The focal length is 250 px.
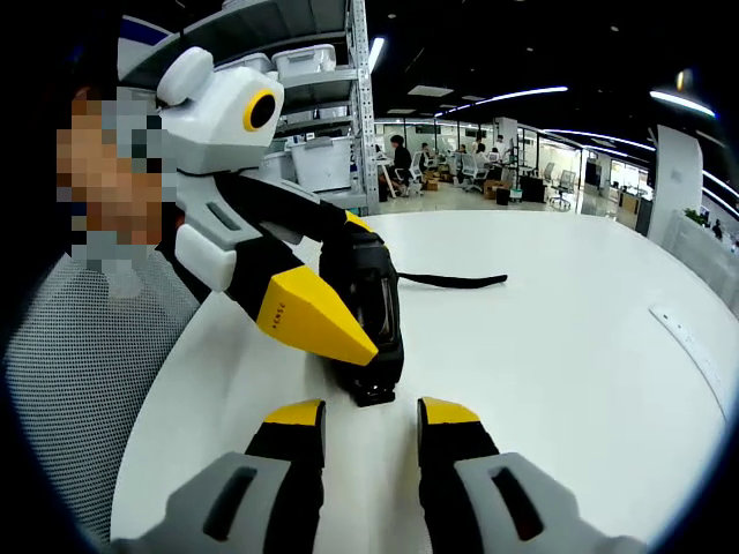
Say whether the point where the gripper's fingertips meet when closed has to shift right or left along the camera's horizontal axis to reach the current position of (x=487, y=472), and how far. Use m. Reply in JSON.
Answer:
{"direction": "right", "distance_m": 0.028}

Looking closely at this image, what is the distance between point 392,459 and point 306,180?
1.154m

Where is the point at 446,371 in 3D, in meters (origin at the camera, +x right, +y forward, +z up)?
(0.051, 0.158, -0.060)

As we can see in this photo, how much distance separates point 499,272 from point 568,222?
1.429 ft

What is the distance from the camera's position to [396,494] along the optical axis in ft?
0.290

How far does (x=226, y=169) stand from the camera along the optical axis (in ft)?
0.361

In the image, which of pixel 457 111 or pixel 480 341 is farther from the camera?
pixel 457 111

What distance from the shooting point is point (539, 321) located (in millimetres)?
188

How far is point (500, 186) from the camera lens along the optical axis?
3.965m

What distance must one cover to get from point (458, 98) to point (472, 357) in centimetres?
636.8

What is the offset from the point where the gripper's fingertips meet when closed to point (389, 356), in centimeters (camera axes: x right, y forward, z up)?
(0.5, 0.8, 2.2)

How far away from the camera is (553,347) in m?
0.157

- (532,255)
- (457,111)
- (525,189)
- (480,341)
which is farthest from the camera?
(457,111)

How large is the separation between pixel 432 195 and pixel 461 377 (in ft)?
15.170

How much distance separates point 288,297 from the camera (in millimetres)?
80

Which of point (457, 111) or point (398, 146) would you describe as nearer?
point (398, 146)

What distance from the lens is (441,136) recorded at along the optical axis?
16.875 feet

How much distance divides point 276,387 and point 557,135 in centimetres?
711.1

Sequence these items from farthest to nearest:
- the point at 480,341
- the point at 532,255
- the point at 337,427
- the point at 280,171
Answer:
1. the point at 280,171
2. the point at 532,255
3. the point at 480,341
4. the point at 337,427

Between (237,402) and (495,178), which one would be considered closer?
(237,402)

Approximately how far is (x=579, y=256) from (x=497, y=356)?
0.298m

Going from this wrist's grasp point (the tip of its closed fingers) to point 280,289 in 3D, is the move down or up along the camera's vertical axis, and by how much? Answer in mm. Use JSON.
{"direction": "up", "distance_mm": 61}

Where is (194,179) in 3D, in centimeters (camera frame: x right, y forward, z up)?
(-9.0, 9.0, 5.3)

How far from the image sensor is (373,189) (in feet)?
3.000

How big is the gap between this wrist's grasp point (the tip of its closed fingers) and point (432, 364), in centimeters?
5.5

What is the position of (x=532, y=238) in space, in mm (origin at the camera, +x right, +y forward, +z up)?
(286, 366, 85)

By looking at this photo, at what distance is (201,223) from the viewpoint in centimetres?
7.4
